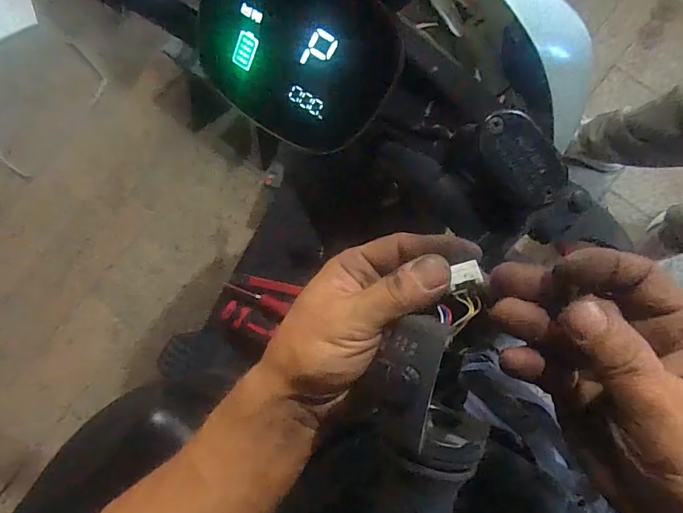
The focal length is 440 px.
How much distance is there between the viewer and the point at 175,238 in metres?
1.304

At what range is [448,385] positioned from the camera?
22.9 centimetres

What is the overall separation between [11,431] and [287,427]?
148.3cm

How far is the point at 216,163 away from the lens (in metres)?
1.322

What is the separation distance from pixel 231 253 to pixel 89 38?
0.883m

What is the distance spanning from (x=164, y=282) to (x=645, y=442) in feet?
4.314

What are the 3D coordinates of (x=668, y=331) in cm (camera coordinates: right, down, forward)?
(13.7, 3.1, 18.5)

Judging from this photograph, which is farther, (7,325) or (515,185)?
(7,325)

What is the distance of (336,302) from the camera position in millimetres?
216

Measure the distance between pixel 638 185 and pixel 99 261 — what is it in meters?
1.533

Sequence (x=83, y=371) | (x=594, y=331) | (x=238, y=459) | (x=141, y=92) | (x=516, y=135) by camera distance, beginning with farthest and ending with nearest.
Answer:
1. (x=141, y=92)
2. (x=83, y=371)
3. (x=238, y=459)
4. (x=516, y=135)
5. (x=594, y=331)

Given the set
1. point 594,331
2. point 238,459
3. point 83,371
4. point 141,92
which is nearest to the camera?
point 594,331

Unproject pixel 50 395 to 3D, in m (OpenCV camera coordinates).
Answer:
(-0.870, 0.415, 1.313)

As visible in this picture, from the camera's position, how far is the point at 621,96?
1191mm

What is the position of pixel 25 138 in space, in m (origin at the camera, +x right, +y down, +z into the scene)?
(-1.070, -0.398, 1.490)

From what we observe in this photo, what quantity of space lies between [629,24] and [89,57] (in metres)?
1.618

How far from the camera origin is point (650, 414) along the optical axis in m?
0.165

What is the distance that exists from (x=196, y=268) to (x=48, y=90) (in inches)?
34.03

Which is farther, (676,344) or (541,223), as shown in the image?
(541,223)

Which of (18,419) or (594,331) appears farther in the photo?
(18,419)

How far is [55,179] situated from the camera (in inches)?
55.62

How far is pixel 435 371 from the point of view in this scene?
0.595ft

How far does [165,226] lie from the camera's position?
51.39 inches
